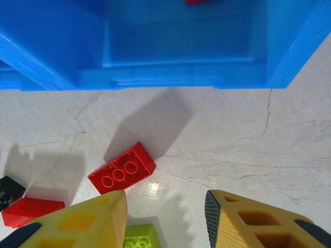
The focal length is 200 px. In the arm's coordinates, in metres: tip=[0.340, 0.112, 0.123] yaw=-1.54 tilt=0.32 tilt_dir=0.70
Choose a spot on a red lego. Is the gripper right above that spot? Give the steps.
Red lego: at (122, 168)
Going straight down, the gripper lands at: (187, 137)
Offset right in the image ≈ -0.063 m
Offset up in the image ≈ -0.030 m
Image right, in the arm's axes = (cos(yaw), sin(yaw)) = (cos(-1.54), sin(-1.54)) = (0.031, -1.000)
Image up, in the arm's axes = (-sin(yaw), cos(yaw)) = (1.000, 0.031)
Move = offset right * image right + offset up * image up = -0.063 * (0.031, -1.000) + (-0.030) * (1.000, 0.031) = (-0.032, 0.062) m
New position = tip + move = (0.340, 0.112) + (-0.032, 0.062) = (0.308, 0.174) m
Distance to move = sqrt((-0.032)^2 + 0.062^2) = 0.070 m
Lined up (within 0.02 m)? 0.070 >= 0.02, so no
